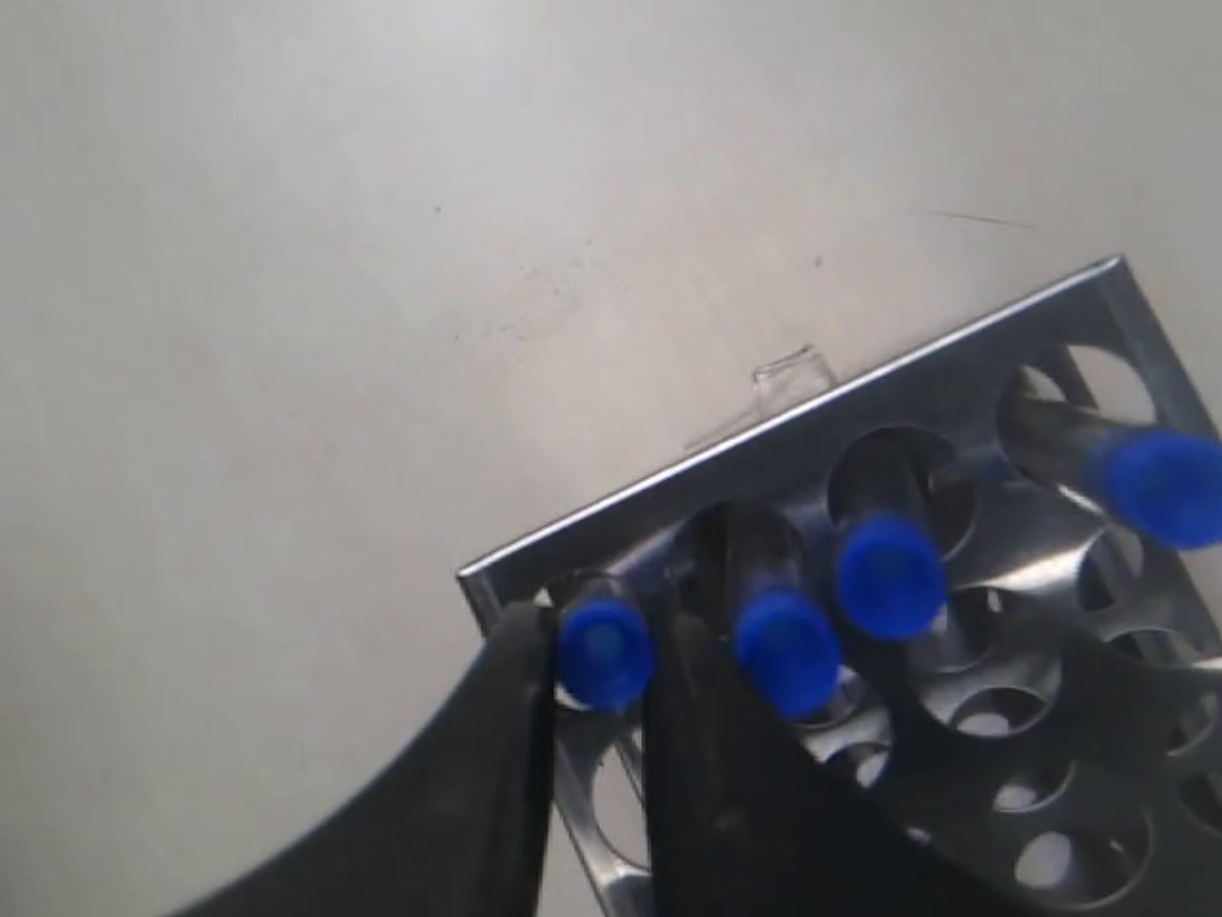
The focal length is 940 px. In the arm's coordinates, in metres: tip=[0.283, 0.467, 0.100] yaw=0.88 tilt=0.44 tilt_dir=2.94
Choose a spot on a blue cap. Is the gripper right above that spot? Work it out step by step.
Blue cap: at (888, 564)
Spot straight below the gripper: (604, 669)
Error right in the image ≈ 0.033 m
Error up in the image ≈ 0.016 m
Image right, in the arm's axes = (cos(yaw), sin(yaw)) = (cos(0.88), sin(0.88)) = (0.637, 0.771)
Image up, in the arm's axes = (-sin(yaw), cos(yaw)) = (-0.771, 0.637)
Move = error right * image right + error up * image up = 0.033 * (0.637, 0.771) + 0.016 * (-0.771, 0.637) = (0.009, 0.036) m
New position = tip + move = (0.283, 0.467) + (0.009, 0.036) = (0.292, 0.503) m
Length of the move = sqrt(0.009^2 + 0.036^2) = 0.037 m
Lined up (within 0.02 m)? 0.037 >= 0.02, so no
